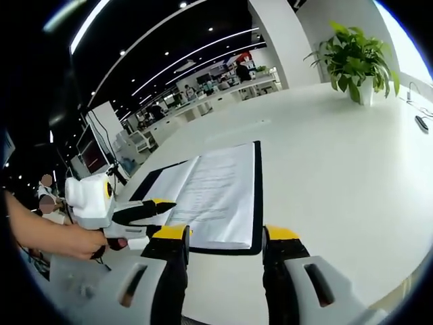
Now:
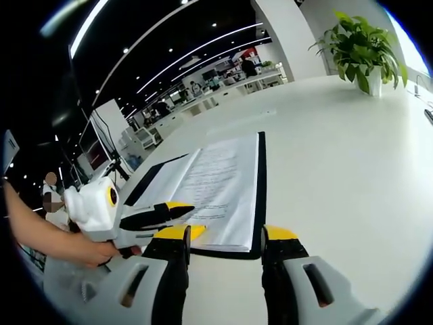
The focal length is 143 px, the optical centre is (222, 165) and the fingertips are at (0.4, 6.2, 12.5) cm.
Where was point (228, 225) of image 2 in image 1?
[229, 225]
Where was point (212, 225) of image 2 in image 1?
[213, 226]
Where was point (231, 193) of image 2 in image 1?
[230, 197]
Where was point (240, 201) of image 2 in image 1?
[239, 204]
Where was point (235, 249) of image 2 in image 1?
[236, 246]
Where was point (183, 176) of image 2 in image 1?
[183, 182]
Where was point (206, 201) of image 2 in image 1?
[207, 205]
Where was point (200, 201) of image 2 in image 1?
[201, 204]
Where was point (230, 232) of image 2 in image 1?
[231, 231]
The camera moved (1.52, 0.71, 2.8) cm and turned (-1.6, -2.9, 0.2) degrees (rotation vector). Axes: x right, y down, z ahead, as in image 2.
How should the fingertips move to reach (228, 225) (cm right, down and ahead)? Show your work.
Same point in image 1: (229, 225)
Lens distortion: small
Corrected for the turn = (229, 225) rotated by (1.6, 2.9, -0.2) degrees = (236, 221)
Parallax in x = 236 − 228 = 8 px, too small to triangulate
Depth by eye ≈ 17.6 cm
Right of the camera ≈ 0.8 cm
Down from the camera ≈ 7.8 cm
Offset = (right, down, depth) − fingertips = (0.8, 7.8, 17.6) − (0.4, 6.2, 12.5) = (0.4, 1.6, 5.1) cm
Between the fingers? no
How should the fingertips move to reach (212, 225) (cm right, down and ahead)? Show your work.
Same point in image 1: (213, 226)
Lens distortion: too large to triangulate
Depth by eye ≈ 18.9 cm
Right of the camera ≈ -1.5 cm
Down from the camera ≈ 8.5 cm
Offset = (right, down, depth) − fingertips = (-1.5, 8.5, 18.9) − (0.4, 6.2, 12.5) = (-1.9, 2.3, 6.4) cm
Between the fingers? no
